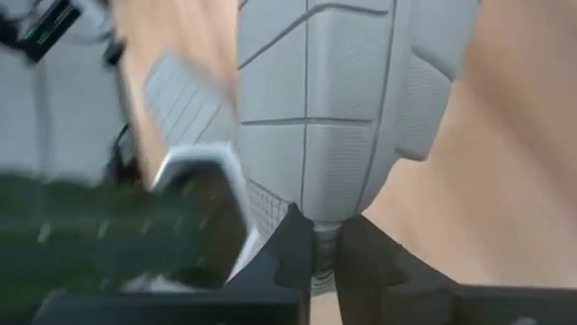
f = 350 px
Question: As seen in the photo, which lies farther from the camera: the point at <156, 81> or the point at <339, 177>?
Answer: the point at <156, 81>

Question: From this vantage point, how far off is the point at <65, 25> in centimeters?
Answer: 75.3 centimeters

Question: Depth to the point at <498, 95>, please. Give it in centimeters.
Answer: 31.0 centimeters

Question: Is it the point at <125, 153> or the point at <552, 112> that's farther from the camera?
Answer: the point at <125, 153>

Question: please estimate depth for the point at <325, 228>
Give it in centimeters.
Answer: 9.5 centimeters

